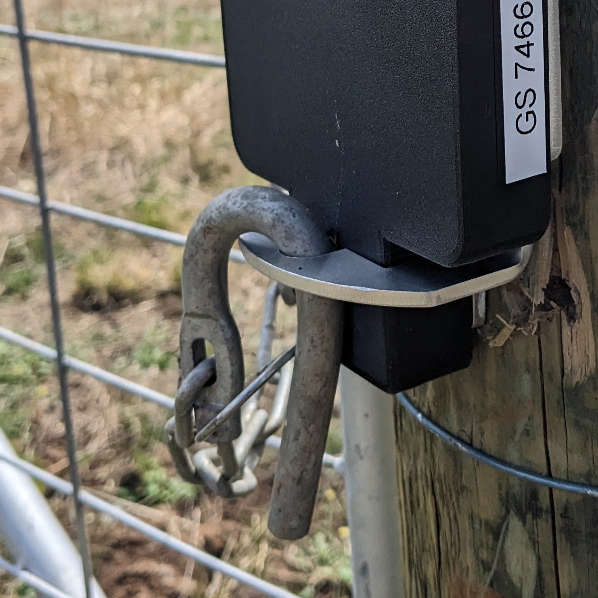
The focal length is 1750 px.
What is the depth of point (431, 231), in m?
0.42
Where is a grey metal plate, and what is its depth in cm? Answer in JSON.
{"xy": [381, 279], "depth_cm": 43.9}
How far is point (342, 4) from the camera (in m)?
0.44
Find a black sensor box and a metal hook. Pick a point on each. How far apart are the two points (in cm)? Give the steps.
Black sensor box: at (394, 24), depth ≈ 42.1 cm
Metal hook: at (224, 366), depth ≈ 48.6 cm
Gap across the image ≈ 10.4 cm
Depth gap = 48.6 - 42.1 = 6.5 cm
Straight-line distance = √(gap across the image² + depth gap²) = √(10.4² + 6.5²) = 12.3 cm
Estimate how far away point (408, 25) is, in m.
0.42
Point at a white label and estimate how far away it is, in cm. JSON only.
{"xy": [523, 64], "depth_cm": 41.2}
